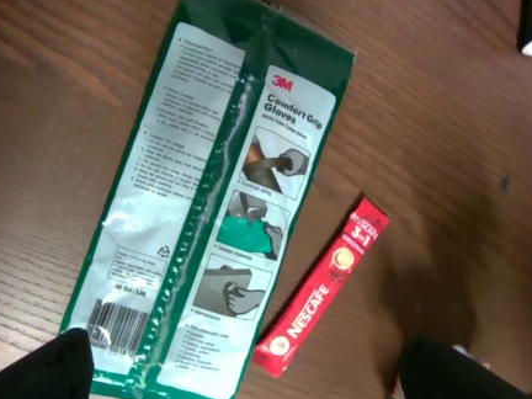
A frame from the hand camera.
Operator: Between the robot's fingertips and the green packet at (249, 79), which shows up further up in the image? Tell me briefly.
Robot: In the image, the green packet at (249, 79) appears further up.
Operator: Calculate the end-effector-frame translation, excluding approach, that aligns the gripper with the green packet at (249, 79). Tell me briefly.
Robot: Translate 0.004 m right and 0.031 m up.
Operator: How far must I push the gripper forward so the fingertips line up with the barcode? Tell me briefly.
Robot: Close to 0.136 m.
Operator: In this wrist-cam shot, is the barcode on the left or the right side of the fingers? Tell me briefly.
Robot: For the barcode, it's left.
